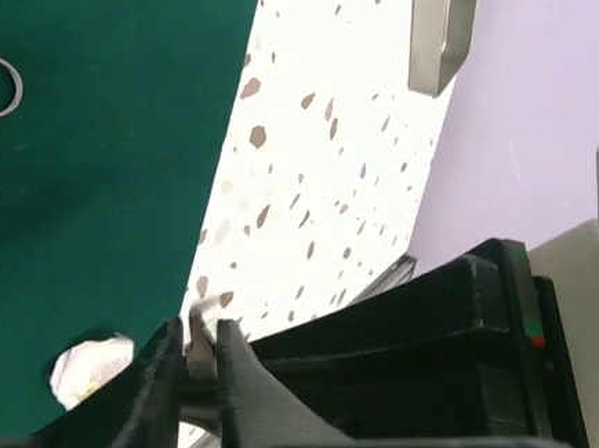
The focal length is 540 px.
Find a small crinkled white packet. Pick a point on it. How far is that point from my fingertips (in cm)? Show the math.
Where the fingertips would meet: at (201, 322), depth ≈ 14.8 cm
Small crinkled white packet: at (89, 365), depth ≈ 30.0 cm
Forward = object depth - fingertip depth = 30.0 - 14.8 = 15.2 cm
Right of the fingertips ≈ -7.1 cm
Down from the fingertips ≈ 5.0 cm
Straight-line distance = √(forward² + right² + down²) = √(15.2² + (-7.1)² + 5.0²) = 17.5 cm
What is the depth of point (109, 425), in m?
0.077
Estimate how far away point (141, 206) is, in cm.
29.3
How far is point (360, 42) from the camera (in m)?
0.436
